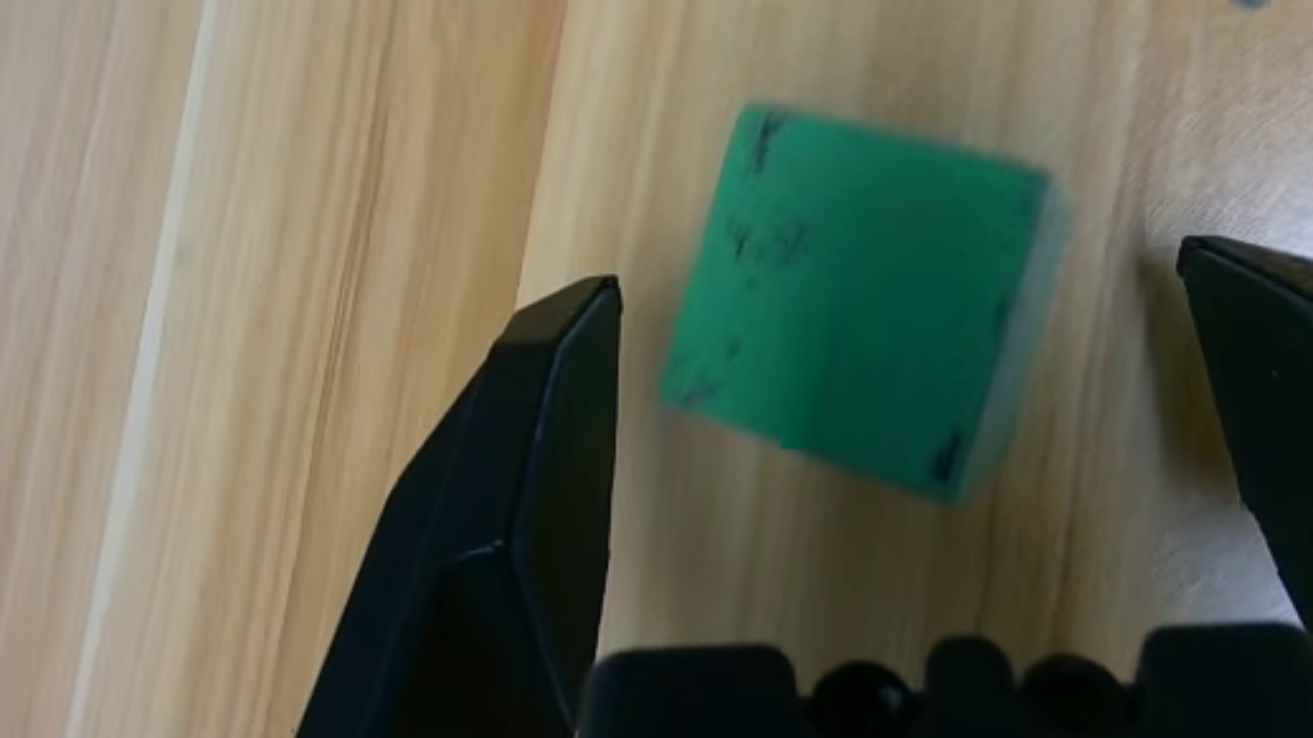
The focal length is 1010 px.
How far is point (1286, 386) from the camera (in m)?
0.10
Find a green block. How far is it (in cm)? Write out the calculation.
Location: (863, 315)
Edge pixels: (822, 457), (913, 138)
Apparent span = sqrt((913 - 822)^2 + (457 - 138)^2) = 332 px
Actual span ≈ 4.1 cm
Depth = focal length * actual span / apparent span = 1010 * 4.1 / 332 = 12.5 cm
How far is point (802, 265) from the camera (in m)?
0.13
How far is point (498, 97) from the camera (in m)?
0.19
